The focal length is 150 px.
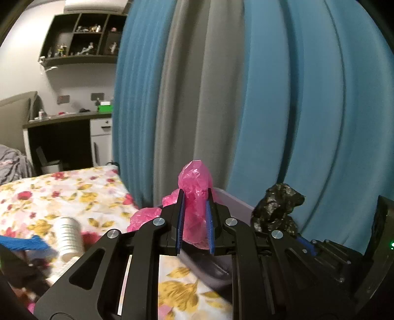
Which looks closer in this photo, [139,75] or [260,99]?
[260,99]

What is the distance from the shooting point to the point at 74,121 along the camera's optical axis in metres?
1.020

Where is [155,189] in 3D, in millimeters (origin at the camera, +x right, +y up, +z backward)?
(-169, -133, -593)

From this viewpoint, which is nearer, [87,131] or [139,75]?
[139,75]

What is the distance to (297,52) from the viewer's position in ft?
0.716

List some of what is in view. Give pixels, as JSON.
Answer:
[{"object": "bed", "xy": [49, 197]}]

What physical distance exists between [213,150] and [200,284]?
333 millimetres

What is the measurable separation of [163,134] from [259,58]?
1.149 ft

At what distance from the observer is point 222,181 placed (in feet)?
1.475

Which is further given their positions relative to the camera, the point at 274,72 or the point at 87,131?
the point at 87,131

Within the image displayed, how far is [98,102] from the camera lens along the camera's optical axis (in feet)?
4.670

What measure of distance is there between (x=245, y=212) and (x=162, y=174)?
0.296 m

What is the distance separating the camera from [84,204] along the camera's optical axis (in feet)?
1.034

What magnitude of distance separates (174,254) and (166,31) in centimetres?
63.1

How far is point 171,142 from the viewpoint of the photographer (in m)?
0.465

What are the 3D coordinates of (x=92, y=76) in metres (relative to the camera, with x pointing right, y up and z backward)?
(-1.250, 0.968, -1.296)

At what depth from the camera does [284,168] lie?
30.7cm

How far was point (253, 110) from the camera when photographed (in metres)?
0.320
